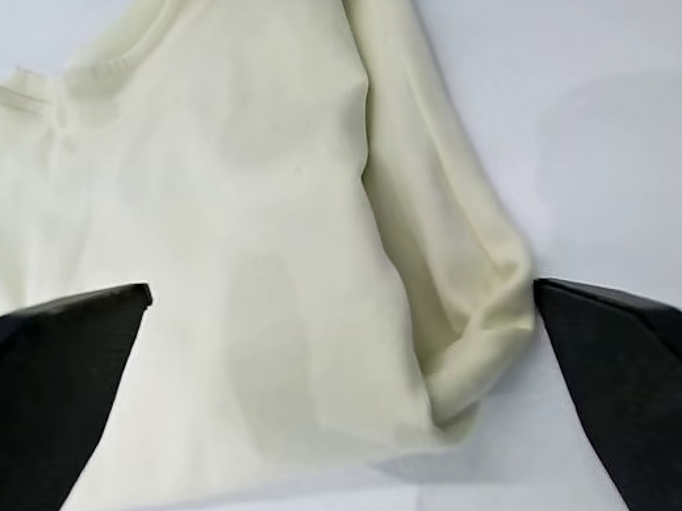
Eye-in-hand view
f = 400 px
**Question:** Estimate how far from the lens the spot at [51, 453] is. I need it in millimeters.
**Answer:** Approx. 68 millimeters.

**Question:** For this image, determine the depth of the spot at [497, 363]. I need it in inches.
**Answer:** Approx. 3.3 inches.

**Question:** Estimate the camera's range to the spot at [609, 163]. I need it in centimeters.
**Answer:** Approx. 9.6 centimeters.

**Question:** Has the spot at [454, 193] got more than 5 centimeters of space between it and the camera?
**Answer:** Yep.

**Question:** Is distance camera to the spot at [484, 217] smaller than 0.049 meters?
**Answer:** Nope.

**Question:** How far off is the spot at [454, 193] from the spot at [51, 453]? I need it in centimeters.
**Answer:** Approx. 10.2 centimeters.

